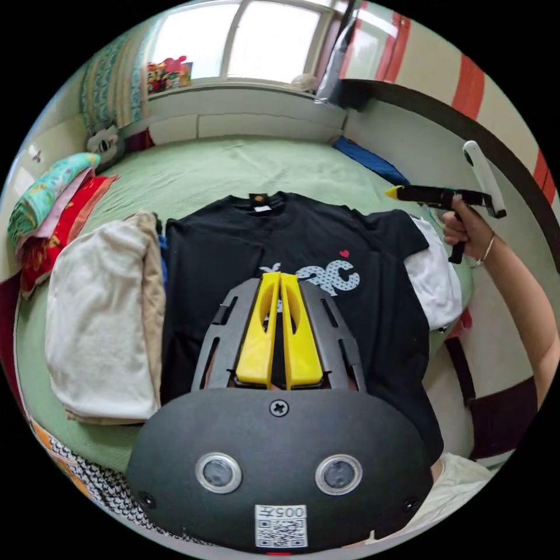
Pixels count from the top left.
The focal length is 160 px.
The estimated distance from the surface at (321, 142) to the surface at (332, 364) is one hundred eighty-two centimetres.
The estimated distance from the surface at (421, 211) to the surface at (268, 158) is ninety-six centimetres.
The estimated distance from the surface at (161, 378) to the surface at (409, 296) is fifty-one centimetres.
The depth of the surface at (375, 169) exceeds that of the surface at (332, 364) by eighty-three centimetres.
Comparing the surface at (268, 158) and the surface at (161, 378), the more distant object is the surface at (268, 158).
In this image, the depth of the surface at (321, 142) is roughly one hundred nineteen centimetres.
The surface at (421, 211) has a depth from the camera of seventy-four centimetres.
The camera is separated from the surface at (409, 296) by thirty-three centimetres.
